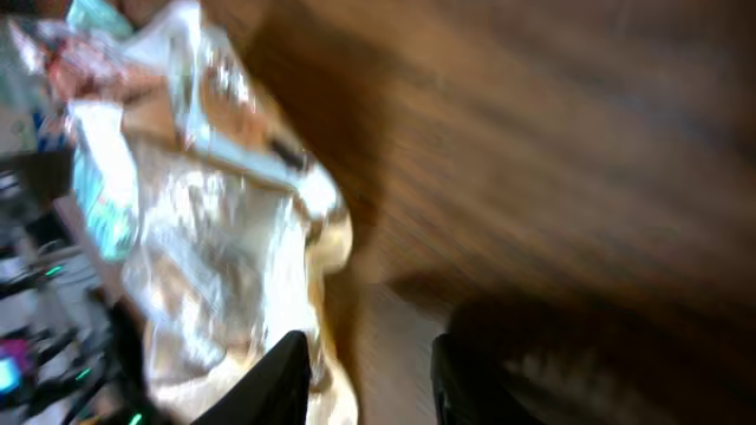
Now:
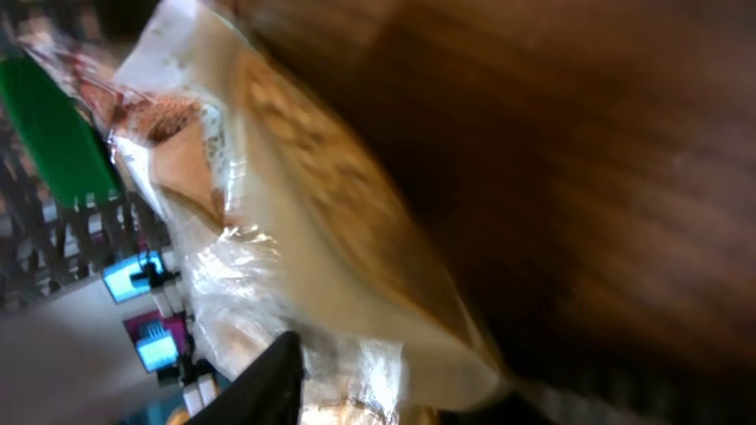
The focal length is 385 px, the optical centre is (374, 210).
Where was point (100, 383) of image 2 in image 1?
out of view
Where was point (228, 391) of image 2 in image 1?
on the gripper
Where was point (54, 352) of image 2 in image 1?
out of view
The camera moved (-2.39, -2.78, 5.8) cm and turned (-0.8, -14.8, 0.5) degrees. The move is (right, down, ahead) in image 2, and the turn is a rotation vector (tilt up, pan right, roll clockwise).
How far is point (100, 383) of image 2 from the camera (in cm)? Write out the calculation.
Match in image 1: out of view, so can't triangulate
Depth ~ 247.7 cm
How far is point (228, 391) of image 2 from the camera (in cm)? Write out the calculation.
Match in image 1: it moves with the camera, so can't triangulate
Depth ~ 6.4 cm
